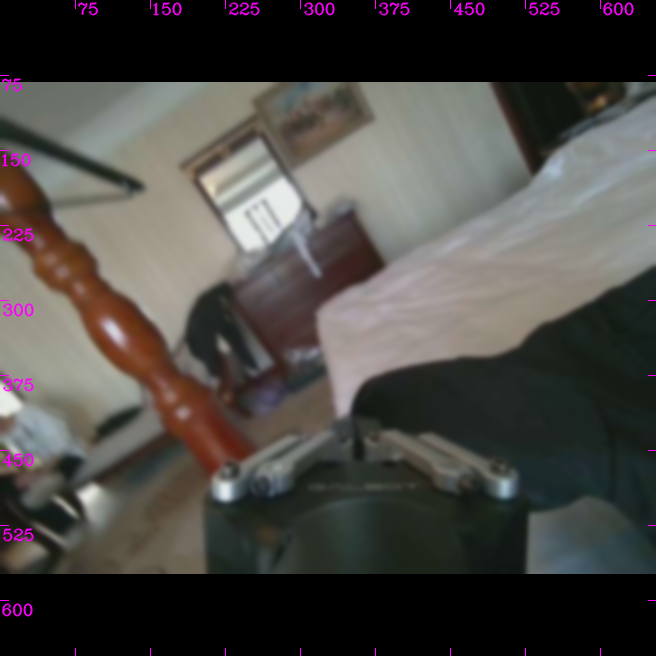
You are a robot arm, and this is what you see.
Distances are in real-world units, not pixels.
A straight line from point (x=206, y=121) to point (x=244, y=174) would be 51 cm long.
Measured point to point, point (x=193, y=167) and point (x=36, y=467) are 252 cm apart.
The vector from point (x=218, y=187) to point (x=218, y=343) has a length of 137 cm.
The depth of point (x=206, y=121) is 324 cm.
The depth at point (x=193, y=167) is 326 cm.
